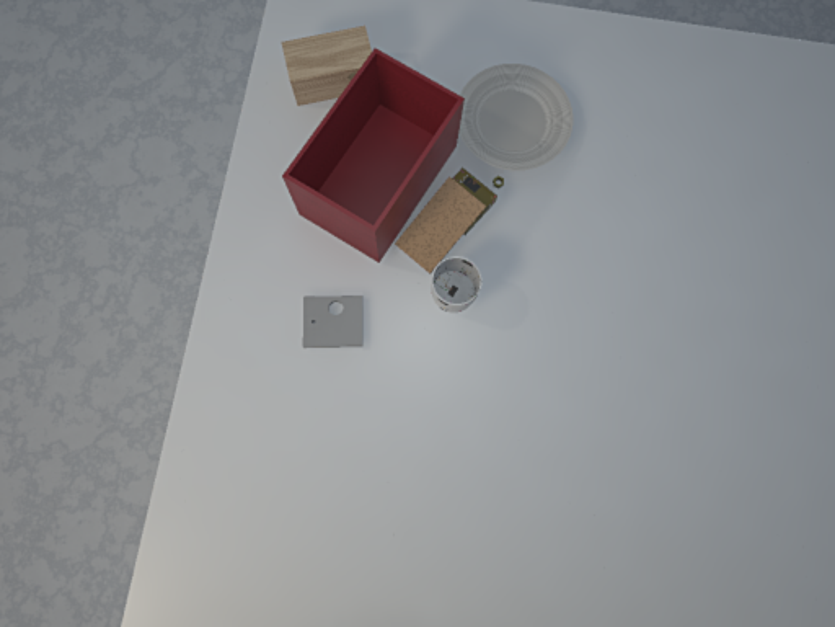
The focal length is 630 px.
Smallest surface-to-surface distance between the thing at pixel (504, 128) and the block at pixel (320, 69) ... 0.13 m
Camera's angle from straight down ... 13 deg
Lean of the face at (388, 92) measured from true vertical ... 0 deg
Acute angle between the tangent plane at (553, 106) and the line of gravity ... 69 deg
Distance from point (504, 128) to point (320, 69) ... 0.30 m
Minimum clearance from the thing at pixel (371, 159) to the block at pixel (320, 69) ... 0.02 m
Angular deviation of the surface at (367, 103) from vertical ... 1 deg
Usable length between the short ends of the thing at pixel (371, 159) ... 0.22 m
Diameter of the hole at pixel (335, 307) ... 0.02 m
